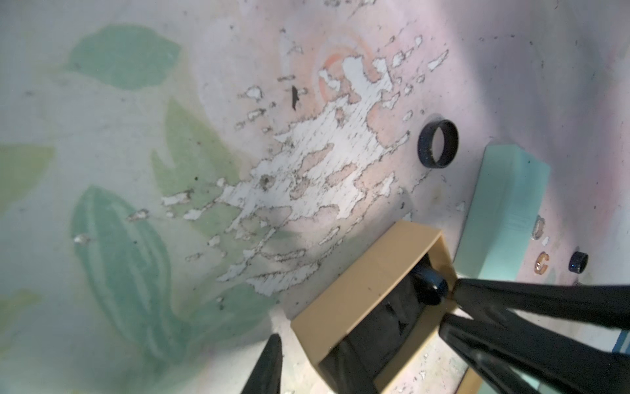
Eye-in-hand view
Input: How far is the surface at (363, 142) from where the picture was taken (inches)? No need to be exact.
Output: Approximately 4 in
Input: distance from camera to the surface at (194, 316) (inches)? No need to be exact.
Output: Approximately 3 in
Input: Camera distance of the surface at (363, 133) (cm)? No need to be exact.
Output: Approximately 10 cm
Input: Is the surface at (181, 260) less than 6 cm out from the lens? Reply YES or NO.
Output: NO
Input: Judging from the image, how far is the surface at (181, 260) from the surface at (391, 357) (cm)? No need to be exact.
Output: Approximately 10 cm
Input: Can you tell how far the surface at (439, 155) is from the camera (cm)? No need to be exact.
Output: Approximately 12 cm
